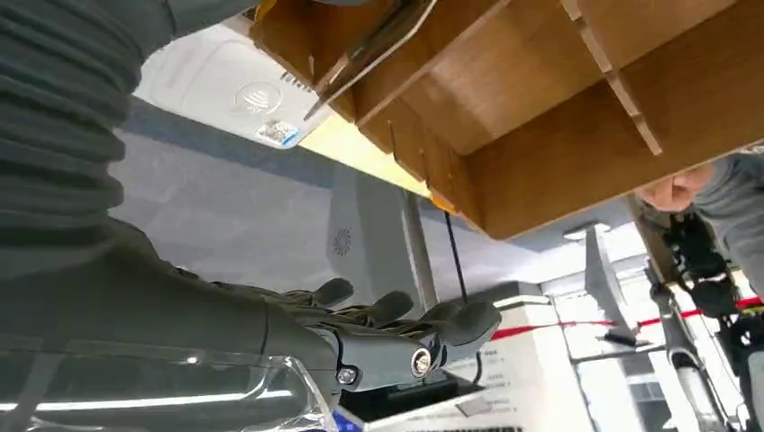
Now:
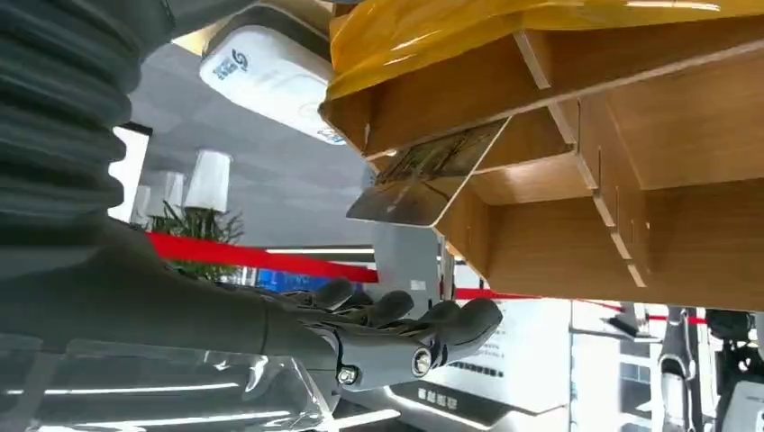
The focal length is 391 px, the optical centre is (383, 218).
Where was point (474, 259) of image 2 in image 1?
[465, 208]
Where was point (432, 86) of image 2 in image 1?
out of view
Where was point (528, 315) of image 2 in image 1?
[526, 359]
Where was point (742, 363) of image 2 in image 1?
[744, 337]
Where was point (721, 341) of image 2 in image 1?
[715, 321]
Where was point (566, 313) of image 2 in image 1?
[561, 345]
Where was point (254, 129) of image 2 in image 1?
[205, 232]
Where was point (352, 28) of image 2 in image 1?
out of view
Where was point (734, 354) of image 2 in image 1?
[733, 330]
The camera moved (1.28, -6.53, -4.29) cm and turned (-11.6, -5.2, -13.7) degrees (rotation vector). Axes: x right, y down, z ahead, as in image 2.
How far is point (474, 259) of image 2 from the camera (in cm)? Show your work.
In image 1: (465, 208)
Lens distortion: small
Corrected for the turn = (465, 208) rotated by (11.6, 5.2, 13.7) degrees = (515, 152)
Parallax in y = 152 - 259 = -107 px
Pixels from centre = 152 - 218 = -66 px
Depth = (focal length × move down - pixels from centre × move ahead) / parallax = (391 × (-6.53) - (-66) × (-4.29)) / (-107) = (-2553.23 - 283.14) / (-107) = -2836.37 / (-107) = 26.5 cm
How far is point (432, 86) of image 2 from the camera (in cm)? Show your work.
In image 1: out of view, so can't triangulate
Depth ≈ 17.6 cm
